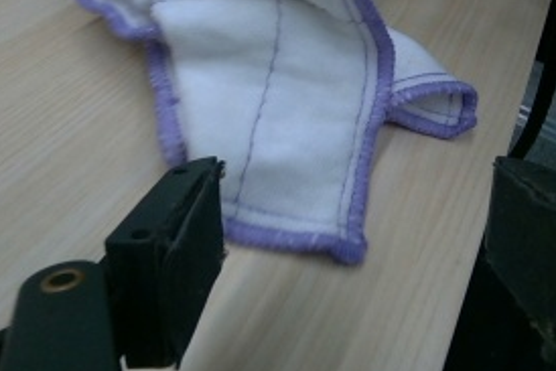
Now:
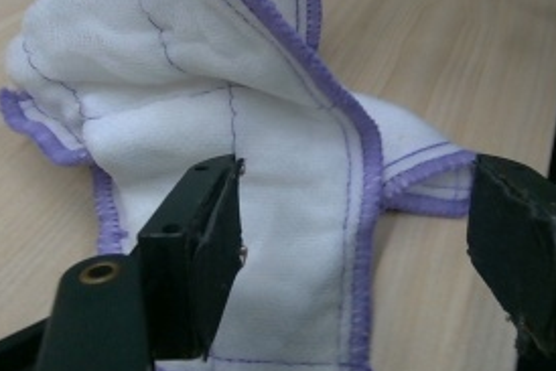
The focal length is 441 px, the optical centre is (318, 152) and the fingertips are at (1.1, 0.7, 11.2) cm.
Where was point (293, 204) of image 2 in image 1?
[318, 96]
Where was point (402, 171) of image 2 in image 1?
[408, 87]
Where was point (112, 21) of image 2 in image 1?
out of view
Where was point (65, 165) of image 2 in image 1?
[131, 38]
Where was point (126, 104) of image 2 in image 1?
out of view
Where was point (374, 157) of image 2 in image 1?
[386, 71]
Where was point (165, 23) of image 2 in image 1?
out of view
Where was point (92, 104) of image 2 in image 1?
out of view
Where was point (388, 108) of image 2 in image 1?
[401, 37]
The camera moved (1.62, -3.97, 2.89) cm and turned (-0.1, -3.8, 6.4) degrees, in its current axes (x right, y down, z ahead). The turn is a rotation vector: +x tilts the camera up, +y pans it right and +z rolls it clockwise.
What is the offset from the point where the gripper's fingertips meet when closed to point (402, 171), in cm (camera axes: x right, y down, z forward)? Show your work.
Match in image 1: (408, 87)
Lens distortion: small
Corrected for the turn = (408, 87) rotated by (0.1, 3.8, -6.4) degrees = (431, 74)
Disparity in y = 74 - 171 = -97 px
Pixels from centre = 74 - 152 = -78 px
Depth = (focal length × move down - pixels from centre × move ahead) / disparity = (441 × (-3.97) - (-78) × 2.89) / (-97) = (-1750.77 - (-225.42)) / (-97) = -1525.35 / (-97) = 15.7 cm
Right of the camera = (x - centre x) × depth / focal length = (402 - 318) × 15.7 / 441 = 3.0 cm
Down from the camera = (y - centre y) × depth / focal length = (171 - 152) × 15.7 / 441 = 0.7 cm
Offset = (right, down, depth) - fingertips = (3.0, 0.7, 15.7) - (1.1, 0.7, 11.2) = (1.9, 0.0, 4.5) cm
Between the fingers? no
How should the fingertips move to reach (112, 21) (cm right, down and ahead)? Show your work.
Match in image 1: out of view, so can't triangulate
Estimated depth ≈ 13.1 cm
Right of the camera = (x - centre x) × depth / focal length = (112 - 318) × 13.1 / 441 = -6.1 cm
Down from the camera = (y - centre y) × depth / focal length = (21 - 152) × 13.1 / 441 = -3.9 cm
Offset = (right, down, depth) - fingertips = (-6.1, -3.9, 13.1) - (1.1, 0.7, 11.2) = (-7.2, -4.6, 1.9) cm
Between the fingers? no
